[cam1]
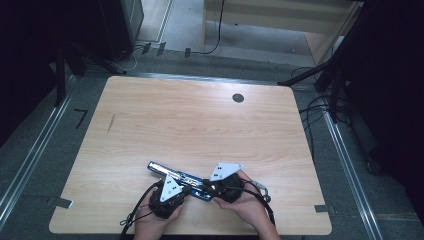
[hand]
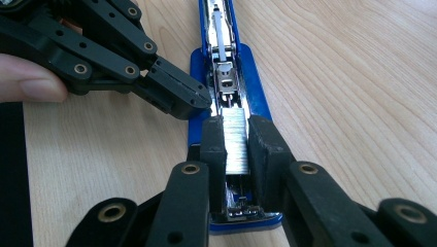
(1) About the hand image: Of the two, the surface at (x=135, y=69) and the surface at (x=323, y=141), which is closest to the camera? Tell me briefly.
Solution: The surface at (x=135, y=69), it seems.
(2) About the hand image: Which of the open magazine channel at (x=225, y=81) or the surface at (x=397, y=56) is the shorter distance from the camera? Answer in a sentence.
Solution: The open magazine channel at (x=225, y=81) is the nearer one.
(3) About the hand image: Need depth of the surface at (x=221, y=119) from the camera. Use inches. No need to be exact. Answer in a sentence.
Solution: The depth is 4 inches.
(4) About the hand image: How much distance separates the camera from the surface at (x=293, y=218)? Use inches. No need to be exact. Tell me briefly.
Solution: Maybe 3 inches.
